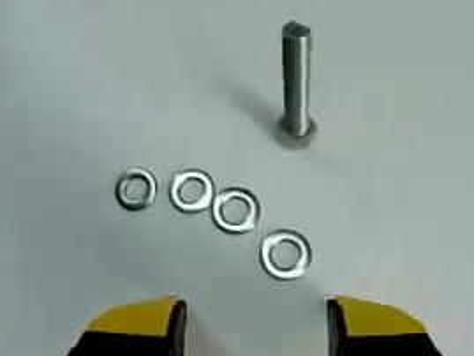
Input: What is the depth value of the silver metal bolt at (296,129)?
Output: 6in.
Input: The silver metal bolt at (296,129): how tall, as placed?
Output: It stands 2in high.
